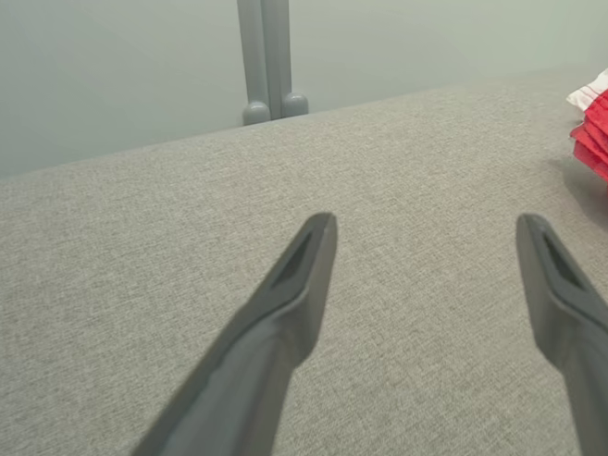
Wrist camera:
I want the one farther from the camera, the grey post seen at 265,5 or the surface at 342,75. the surface at 342,75
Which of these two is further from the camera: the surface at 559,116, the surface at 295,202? the surface at 559,116
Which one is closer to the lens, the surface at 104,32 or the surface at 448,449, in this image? the surface at 448,449
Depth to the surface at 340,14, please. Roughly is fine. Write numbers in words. twenty-seven inches
